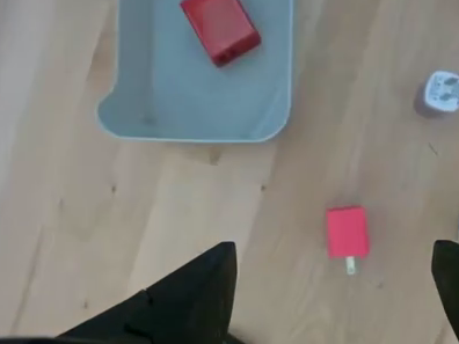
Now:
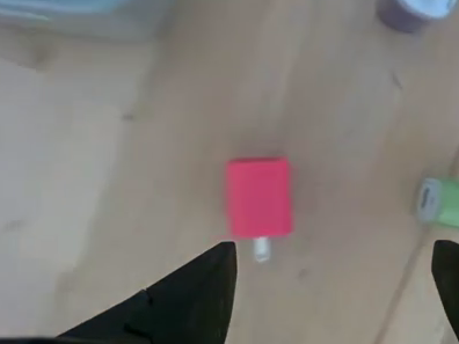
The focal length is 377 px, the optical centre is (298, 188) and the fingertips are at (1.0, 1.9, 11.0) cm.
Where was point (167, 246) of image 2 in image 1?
[288, 267]
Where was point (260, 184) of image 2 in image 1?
[347, 223]
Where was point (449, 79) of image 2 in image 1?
out of view
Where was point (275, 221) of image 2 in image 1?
[357, 247]
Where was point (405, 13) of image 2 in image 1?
[430, 110]
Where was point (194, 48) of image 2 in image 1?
[302, 143]
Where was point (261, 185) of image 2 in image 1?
[348, 224]
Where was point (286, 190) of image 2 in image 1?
[364, 226]
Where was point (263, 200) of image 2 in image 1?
[350, 233]
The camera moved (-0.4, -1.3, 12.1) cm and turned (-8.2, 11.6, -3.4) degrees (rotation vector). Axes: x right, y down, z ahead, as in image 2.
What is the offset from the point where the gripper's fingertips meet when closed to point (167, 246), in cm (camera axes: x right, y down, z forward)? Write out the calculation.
Match in image 1: (288, 267)
Lens distortion: small
Without the rotation = (288, 267) rotated by (8.2, -11.6, 3.4) degrees = (208, 210)
Disparity in x = 208 − 167 = 41 px
Pixels from centre = 208 − 298 = -90 px
Depth = (focal length × move right − pixels from centre × move ahead) ÷ disparity = (377 × (-0.4) − (-90) × 12.1) ÷ 41 = (-150.8 − (-1089)) ÷ 41 = 938.2 ÷ 41 = 22.9 cm
Right of the camera = (x − centre x) × depth ÷ focal length = (167 − 298) × 22.9 ÷ 377 = -8.0 cm
Down from the camera = (y − centre y) × depth ÷ focal length = (246 − 188) × 22.9 ÷ 377 = 3.5 cm
From the fingertips = (right, down, depth) − fingertips = (-8.0, 3.5, 22.9) − (1.0, 1.9, 11.0) = (-9.0, 1.6, 11.9) cm
Between the fingers? no
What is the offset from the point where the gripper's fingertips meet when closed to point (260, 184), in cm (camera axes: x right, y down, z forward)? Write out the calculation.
Match in image 1: (347, 223)
Lens distortion: small, but the parallax is too slight for a reliable depth
Depth ≈ 18.9 cm
Right of the camera = (x − centre x) × depth ÷ focal length = (260 − 298) × 18.9 ÷ 377 = -1.9 cm
Down from the camera = (y − centre y) × depth ÷ focal length = (184 − 188) × 18.9 ÷ 377 = -0.2 cm
From the fingertips = (right, down, depth) − fingertips = (-1.9, -0.2, 18.9) − (1.0, 1.9, 11.0) = (-2.9, -2.1, 7.9) cm
Between the fingers? no
